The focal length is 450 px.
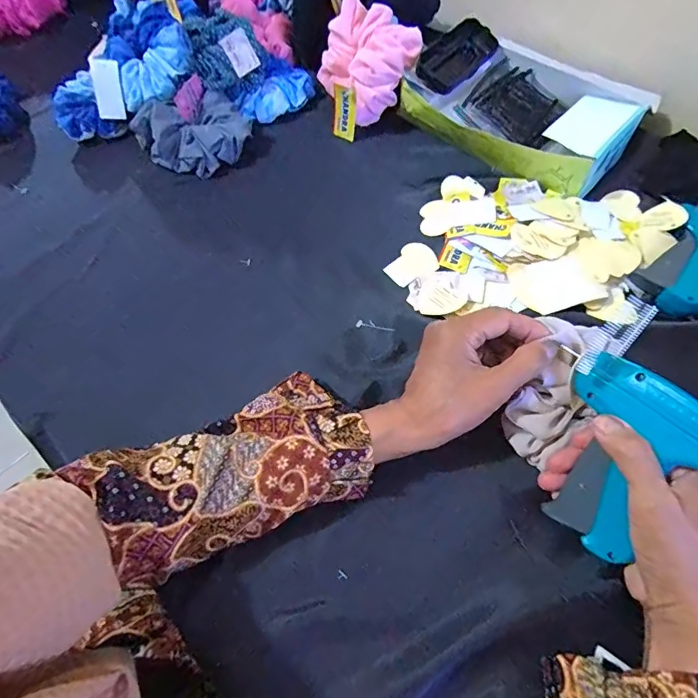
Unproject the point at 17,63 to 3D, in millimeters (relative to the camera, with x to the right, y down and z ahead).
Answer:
(-516, -445, 715)

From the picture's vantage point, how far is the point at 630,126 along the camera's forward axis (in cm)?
47.0

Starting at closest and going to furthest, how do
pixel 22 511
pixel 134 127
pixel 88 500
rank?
pixel 22 511, pixel 88 500, pixel 134 127

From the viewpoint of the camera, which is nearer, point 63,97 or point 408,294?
point 408,294

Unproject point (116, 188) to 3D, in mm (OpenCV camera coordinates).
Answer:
(-263, -182, 517)

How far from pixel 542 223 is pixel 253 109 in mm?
364

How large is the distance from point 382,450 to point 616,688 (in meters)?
0.188

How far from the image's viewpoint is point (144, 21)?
538 millimetres

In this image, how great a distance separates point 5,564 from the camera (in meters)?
0.218

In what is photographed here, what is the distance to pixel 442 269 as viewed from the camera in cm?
44.6

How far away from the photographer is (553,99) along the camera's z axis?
0.518m

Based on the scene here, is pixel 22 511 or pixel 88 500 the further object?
pixel 88 500

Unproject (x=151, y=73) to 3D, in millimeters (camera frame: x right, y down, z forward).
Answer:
(-223, -312, 518)

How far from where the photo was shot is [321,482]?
310mm

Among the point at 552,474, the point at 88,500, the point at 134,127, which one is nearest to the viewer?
the point at 88,500

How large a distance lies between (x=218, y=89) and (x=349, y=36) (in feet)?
0.537

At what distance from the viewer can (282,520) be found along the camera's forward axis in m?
0.309

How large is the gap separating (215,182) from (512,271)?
343 millimetres

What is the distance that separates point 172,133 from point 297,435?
399mm

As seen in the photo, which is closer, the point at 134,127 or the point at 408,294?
the point at 408,294

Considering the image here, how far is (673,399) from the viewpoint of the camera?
27.7cm

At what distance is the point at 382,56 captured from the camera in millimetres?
506

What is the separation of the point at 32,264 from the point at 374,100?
0.409m
